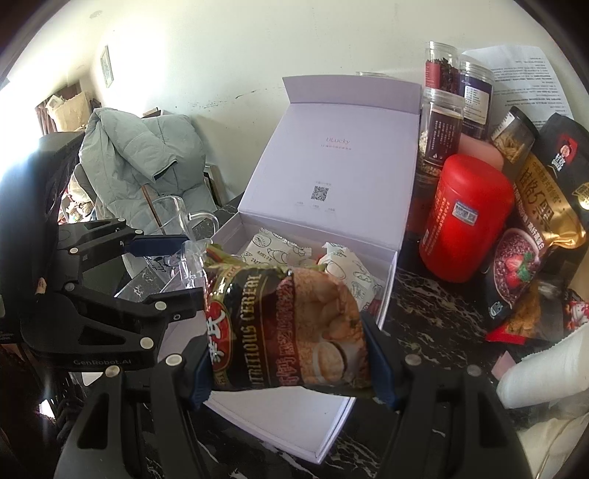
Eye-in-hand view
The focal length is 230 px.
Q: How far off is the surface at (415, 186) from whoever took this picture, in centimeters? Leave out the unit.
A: 26.4
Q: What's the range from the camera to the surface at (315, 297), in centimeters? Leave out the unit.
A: 8.5
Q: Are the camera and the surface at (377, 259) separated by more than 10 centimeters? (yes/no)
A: Yes.
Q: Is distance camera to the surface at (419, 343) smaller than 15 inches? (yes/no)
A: Yes.
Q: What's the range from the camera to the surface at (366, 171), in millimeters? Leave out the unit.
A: 261
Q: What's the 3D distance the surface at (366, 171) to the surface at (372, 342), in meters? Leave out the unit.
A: 0.233
